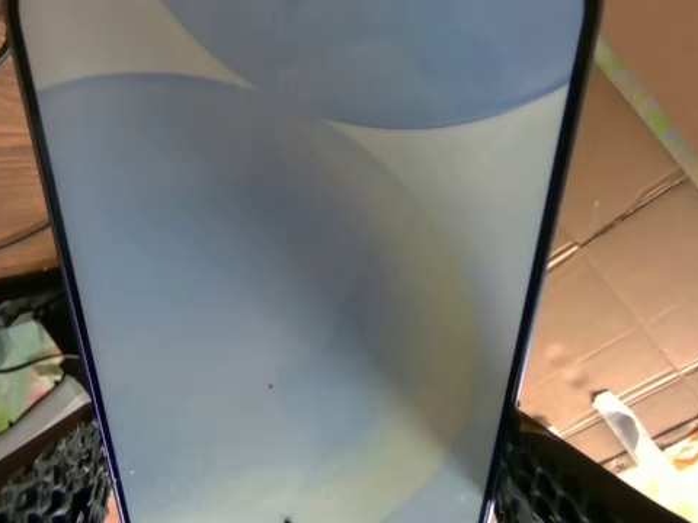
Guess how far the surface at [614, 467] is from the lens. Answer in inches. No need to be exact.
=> 38 inches.
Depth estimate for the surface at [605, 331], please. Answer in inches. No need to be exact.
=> 37 inches.
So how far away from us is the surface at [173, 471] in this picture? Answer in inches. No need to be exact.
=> 3 inches.
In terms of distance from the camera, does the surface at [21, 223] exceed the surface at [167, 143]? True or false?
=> True.
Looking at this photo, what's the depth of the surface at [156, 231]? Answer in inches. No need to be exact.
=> 3 inches.
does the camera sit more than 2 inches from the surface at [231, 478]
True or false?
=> True.
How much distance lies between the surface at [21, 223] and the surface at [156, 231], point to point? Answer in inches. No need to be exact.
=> 16 inches.
